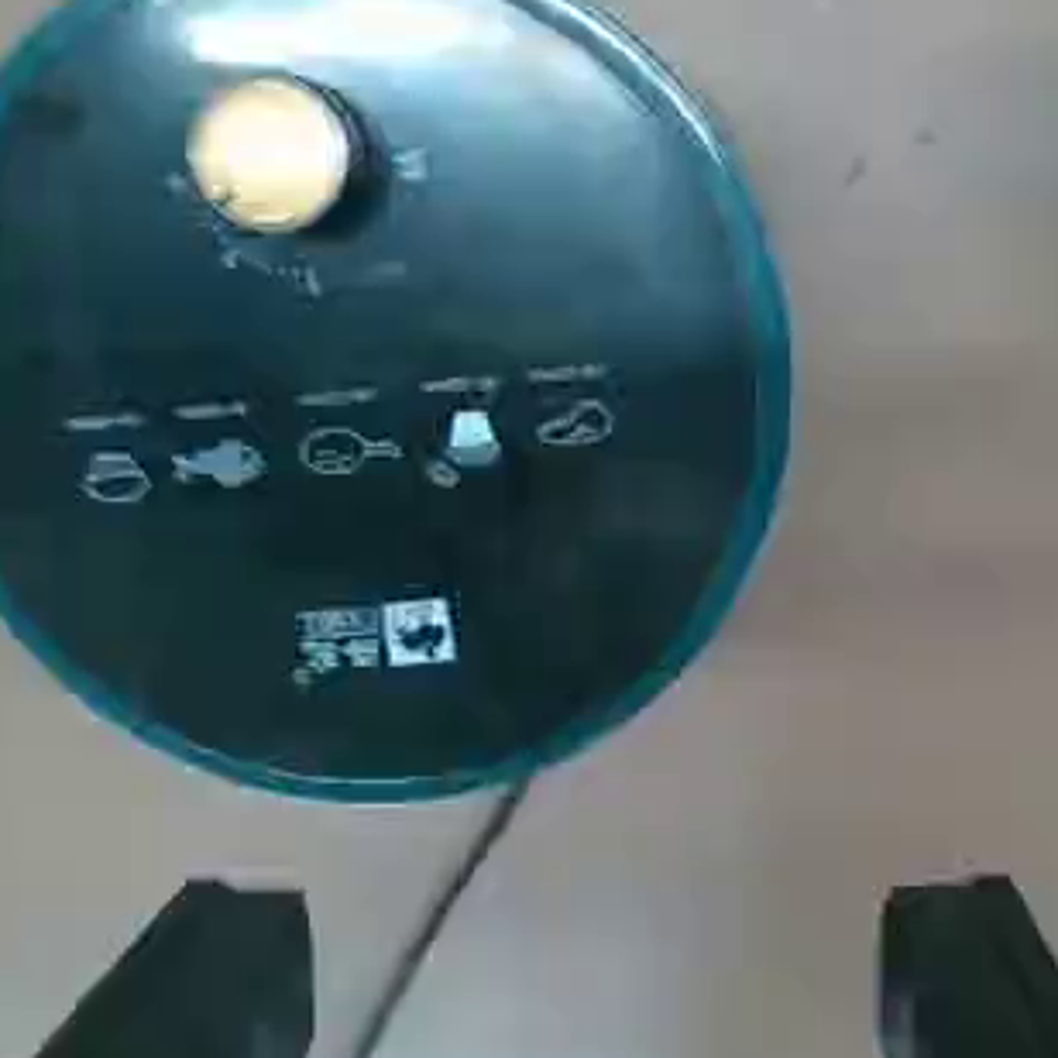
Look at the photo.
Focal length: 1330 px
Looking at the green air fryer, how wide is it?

8.2 inches

